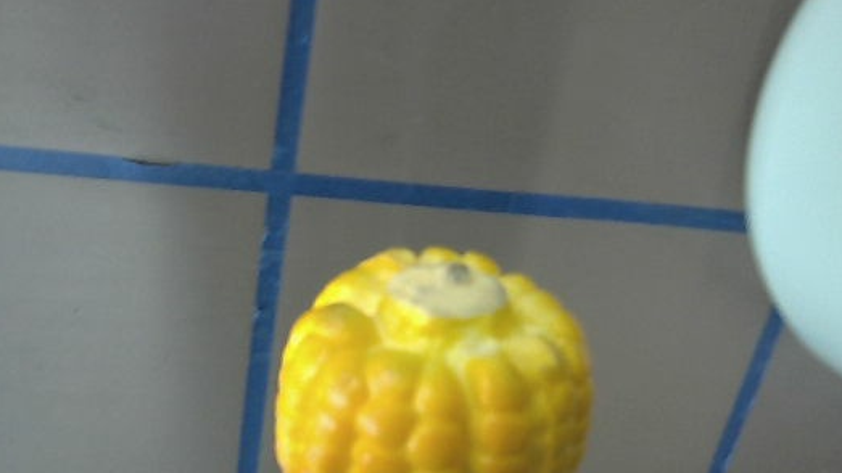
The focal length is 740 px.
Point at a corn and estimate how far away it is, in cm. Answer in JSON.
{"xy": [435, 383], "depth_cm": 10.2}
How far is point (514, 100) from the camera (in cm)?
28.8
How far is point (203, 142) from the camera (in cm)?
28.1
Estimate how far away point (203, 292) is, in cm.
30.5
